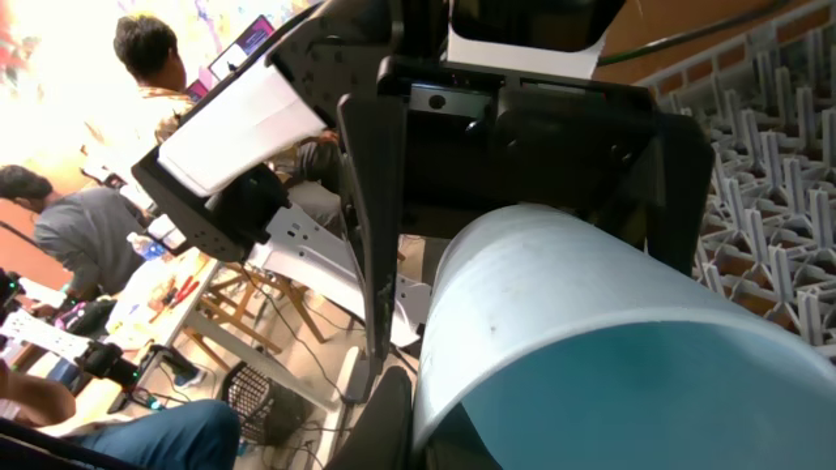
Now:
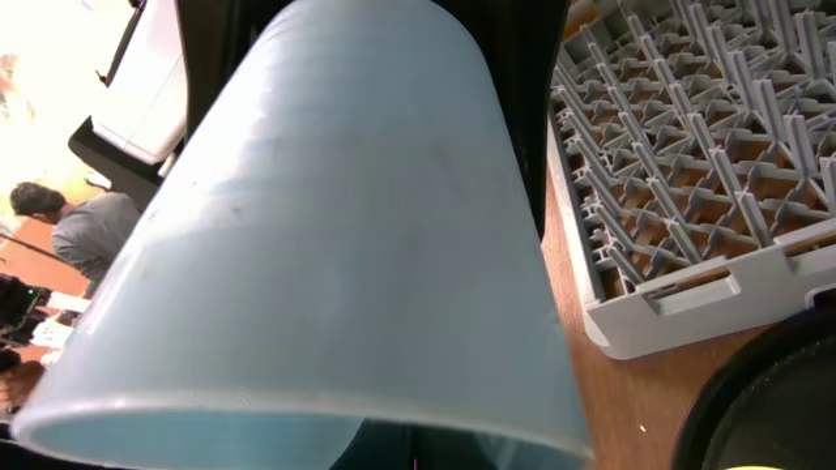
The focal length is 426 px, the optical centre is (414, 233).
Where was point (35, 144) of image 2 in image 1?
[35, 127]
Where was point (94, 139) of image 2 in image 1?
[156, 167]
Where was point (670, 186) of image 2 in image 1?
hidden
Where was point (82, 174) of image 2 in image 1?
[79, 163]
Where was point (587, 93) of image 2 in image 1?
hidden
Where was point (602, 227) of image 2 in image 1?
hidden
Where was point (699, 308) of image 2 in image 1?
hidden
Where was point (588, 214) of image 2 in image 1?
hidden
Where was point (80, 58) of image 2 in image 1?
[101, 53]
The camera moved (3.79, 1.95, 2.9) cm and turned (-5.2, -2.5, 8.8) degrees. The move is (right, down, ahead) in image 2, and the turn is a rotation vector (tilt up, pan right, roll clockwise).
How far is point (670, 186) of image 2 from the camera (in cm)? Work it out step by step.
Match in image 1: hidden, so can't triangulate
Depth ≈ 47.1 cm
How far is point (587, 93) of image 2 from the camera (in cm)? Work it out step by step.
Match in image 1: hidden, so can't triangulate
Depth ≈ 60.0 cm
